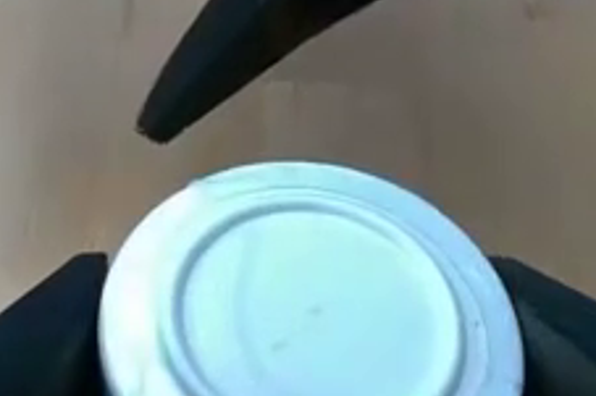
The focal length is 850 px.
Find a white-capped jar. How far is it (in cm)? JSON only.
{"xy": [311, 352], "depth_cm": 8.4}
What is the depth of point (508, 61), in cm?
28.8
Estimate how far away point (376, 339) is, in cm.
8.5
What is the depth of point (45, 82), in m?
0.270
